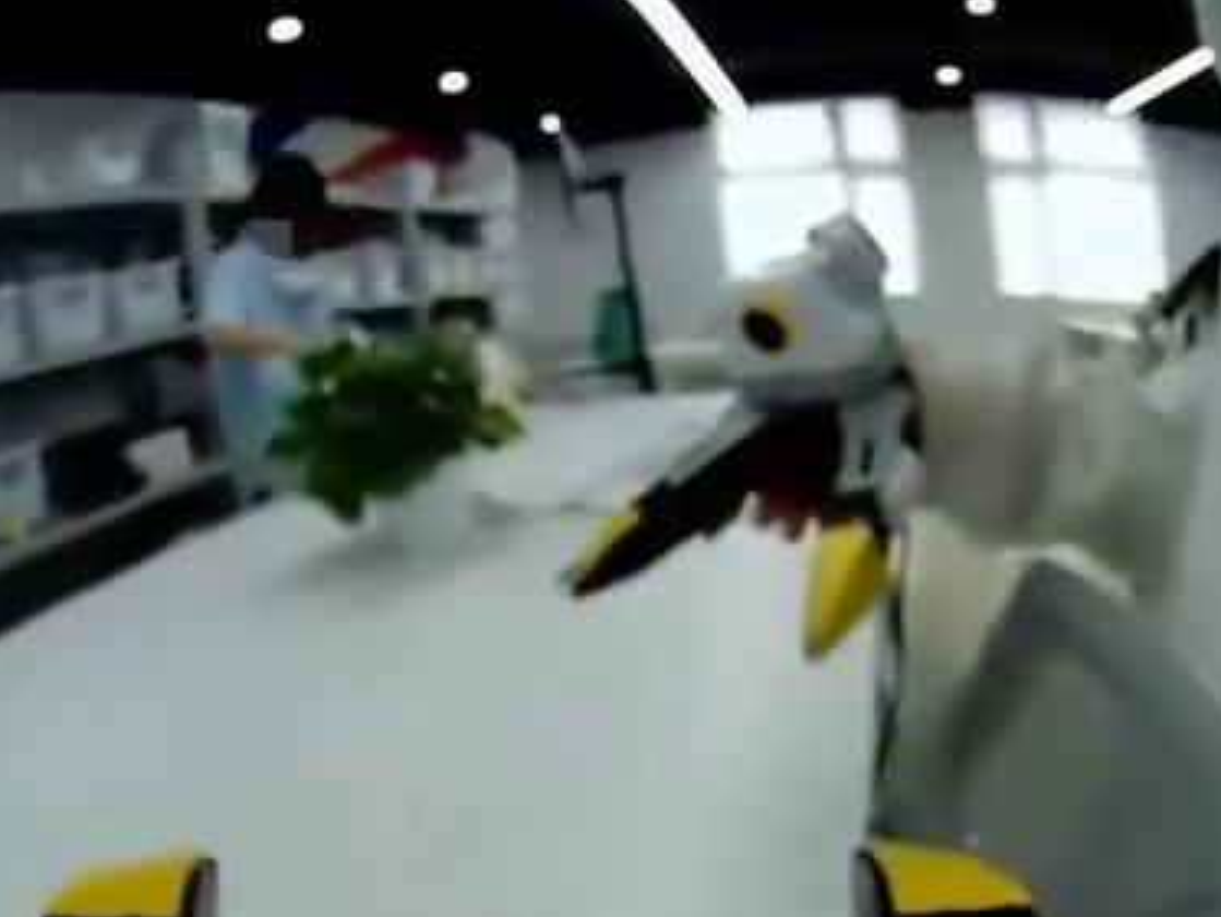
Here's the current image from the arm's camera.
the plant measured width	29.3 centimetres.
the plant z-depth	88.0 centimetres.
